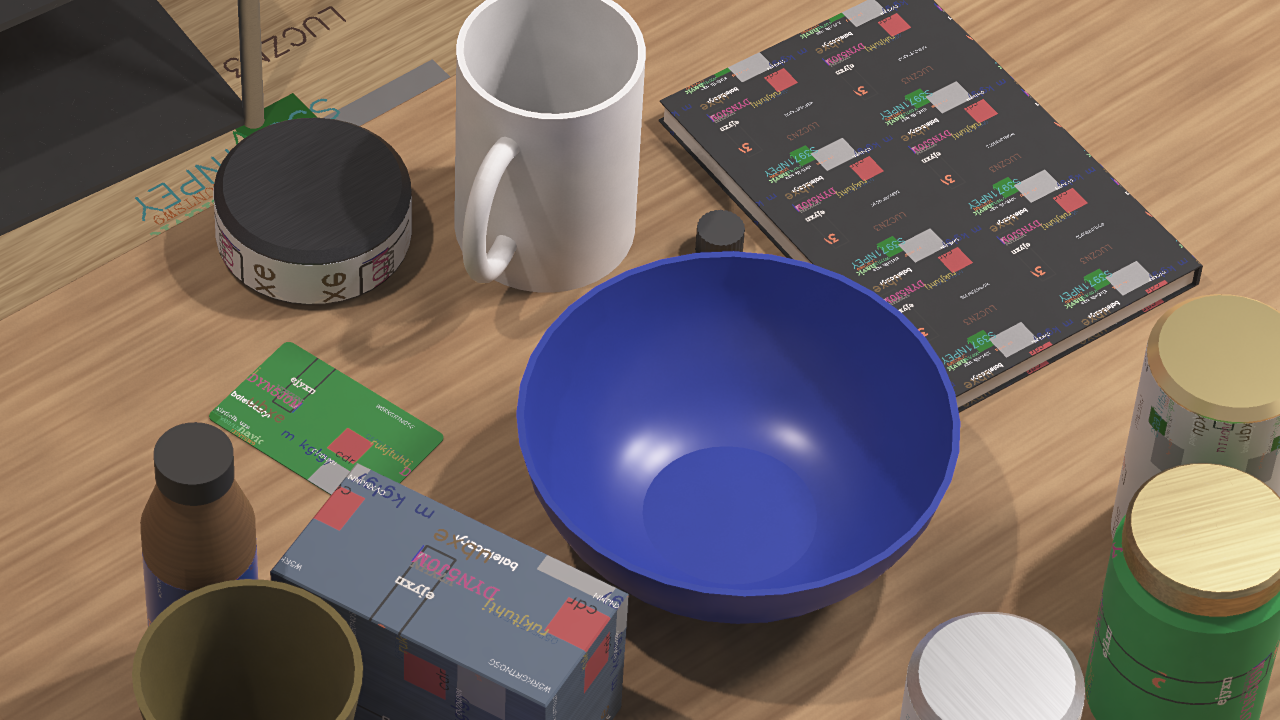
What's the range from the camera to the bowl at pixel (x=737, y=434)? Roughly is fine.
6 ft
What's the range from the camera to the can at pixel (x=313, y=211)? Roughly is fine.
6 ft
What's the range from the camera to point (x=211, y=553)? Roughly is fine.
5 ft
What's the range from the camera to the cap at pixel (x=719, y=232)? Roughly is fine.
6 ft
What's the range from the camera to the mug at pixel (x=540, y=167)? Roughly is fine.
6 ft
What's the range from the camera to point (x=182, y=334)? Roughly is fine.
6 ft
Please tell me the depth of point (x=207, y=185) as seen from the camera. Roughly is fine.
10 ft
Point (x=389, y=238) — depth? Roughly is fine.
6 ft
